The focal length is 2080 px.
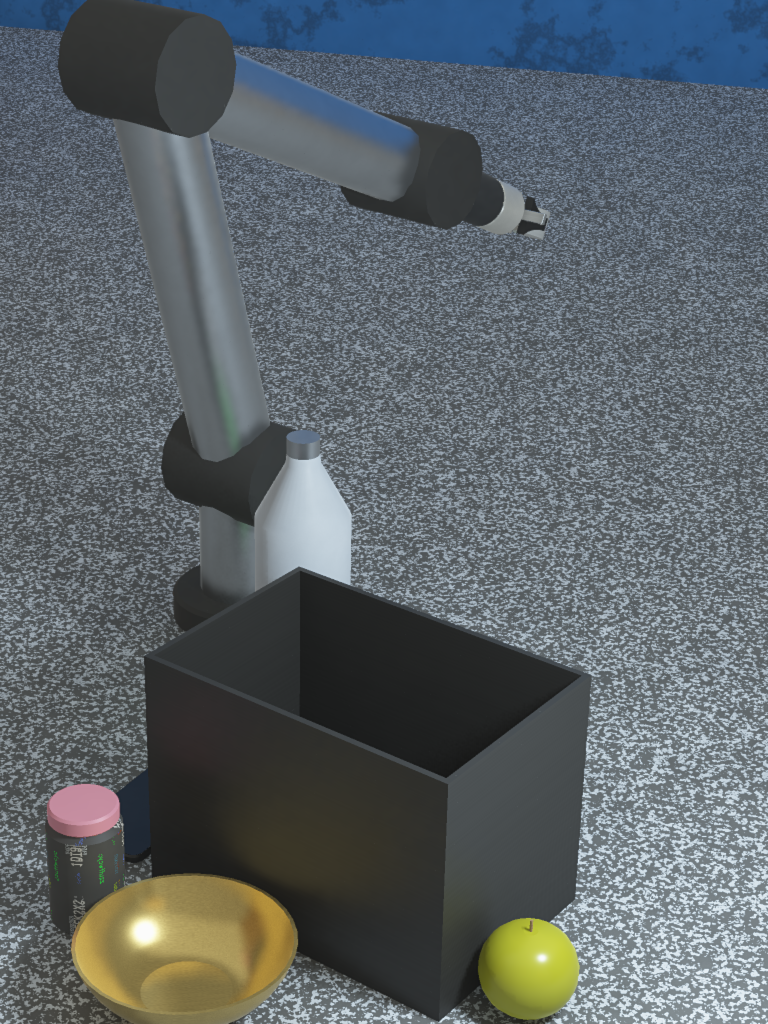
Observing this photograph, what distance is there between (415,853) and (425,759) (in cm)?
24.2

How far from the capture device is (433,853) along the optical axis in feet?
5.101

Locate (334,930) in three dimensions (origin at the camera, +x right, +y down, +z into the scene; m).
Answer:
(-0.039, 0.333, 1.654)

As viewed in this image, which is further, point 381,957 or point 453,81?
point 453,81

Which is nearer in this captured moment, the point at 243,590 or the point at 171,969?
the point at 171,969

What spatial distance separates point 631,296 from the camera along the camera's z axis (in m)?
3.097

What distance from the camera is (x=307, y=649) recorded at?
1.846m

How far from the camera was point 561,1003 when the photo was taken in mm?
1599

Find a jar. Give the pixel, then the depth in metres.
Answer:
[82,851], 1.659 metres

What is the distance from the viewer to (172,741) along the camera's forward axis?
1.695m

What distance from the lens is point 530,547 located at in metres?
2.350

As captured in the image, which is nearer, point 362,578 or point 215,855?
point 215,855

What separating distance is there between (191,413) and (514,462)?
62.3 centimetres

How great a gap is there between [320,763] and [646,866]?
14.41 inches

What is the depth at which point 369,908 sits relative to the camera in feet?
5.314

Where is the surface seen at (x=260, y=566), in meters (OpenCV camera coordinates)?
(-0.112, 0.049, 1.883)

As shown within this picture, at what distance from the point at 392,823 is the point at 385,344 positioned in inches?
55.59

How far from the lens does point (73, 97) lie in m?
1.849
